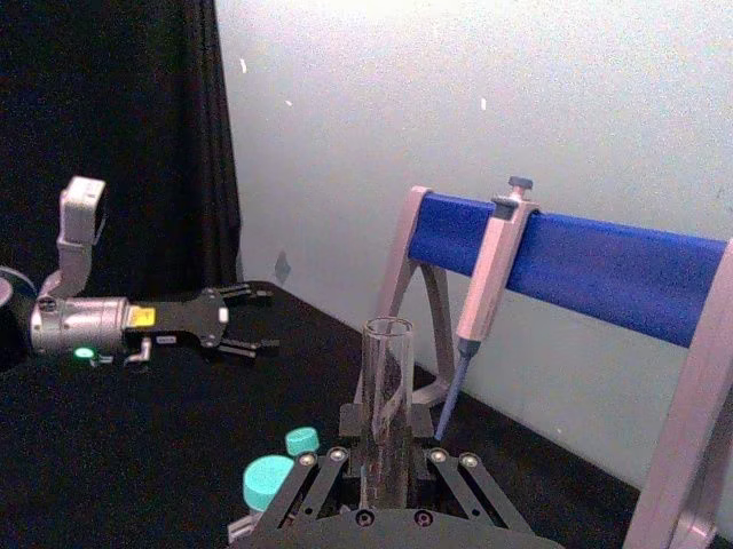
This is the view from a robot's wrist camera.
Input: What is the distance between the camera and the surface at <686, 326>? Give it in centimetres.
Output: Roughly 27.9 centimetres.
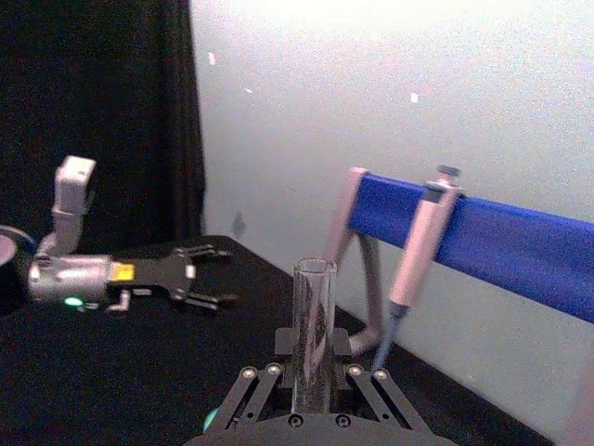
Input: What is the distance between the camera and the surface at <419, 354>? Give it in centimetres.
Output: Roughly 54.3 centimetres.
